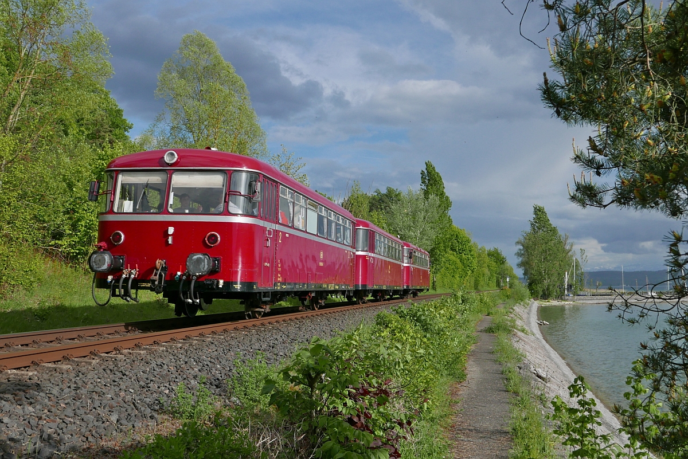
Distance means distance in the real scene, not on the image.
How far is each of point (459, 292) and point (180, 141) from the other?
1845 cm

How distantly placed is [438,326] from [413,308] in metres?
1.33

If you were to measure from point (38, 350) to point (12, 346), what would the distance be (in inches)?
43.6

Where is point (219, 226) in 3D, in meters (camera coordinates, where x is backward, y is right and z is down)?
(-10.45, -2.38, -0.05)

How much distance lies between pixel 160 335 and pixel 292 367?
5.68 m

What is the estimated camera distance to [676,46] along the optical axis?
125 inches

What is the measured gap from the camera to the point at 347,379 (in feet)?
12.8

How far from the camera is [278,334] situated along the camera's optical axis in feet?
34.6

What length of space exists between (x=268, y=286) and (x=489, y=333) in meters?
8.23

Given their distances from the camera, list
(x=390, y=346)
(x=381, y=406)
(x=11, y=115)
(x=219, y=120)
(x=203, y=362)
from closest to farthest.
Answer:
(x=381, y=406), (x=390, y=346), (x=203, y=362), (x=11, y=115), (x=219, y=120)

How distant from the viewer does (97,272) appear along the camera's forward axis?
10406mm

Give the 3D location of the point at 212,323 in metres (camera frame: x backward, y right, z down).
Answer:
(-12.24, -2.93, 2.10)

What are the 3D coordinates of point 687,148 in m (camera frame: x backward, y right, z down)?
(-3.26, 2.04, -0.48)

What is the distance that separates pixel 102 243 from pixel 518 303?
38765mm

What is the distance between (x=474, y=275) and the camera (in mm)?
71562

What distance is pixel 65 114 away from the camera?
2178 centimetres

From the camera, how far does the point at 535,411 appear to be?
21.7 feet

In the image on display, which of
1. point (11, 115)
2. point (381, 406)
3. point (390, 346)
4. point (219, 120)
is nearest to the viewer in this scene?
point (381, 406)

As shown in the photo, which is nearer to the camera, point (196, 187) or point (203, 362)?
point (203, 362)

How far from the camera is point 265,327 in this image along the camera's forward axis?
11.4 m

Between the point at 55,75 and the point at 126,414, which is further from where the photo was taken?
the point at 55,75

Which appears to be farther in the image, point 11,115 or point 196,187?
point 11,115

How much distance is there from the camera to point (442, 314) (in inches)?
488
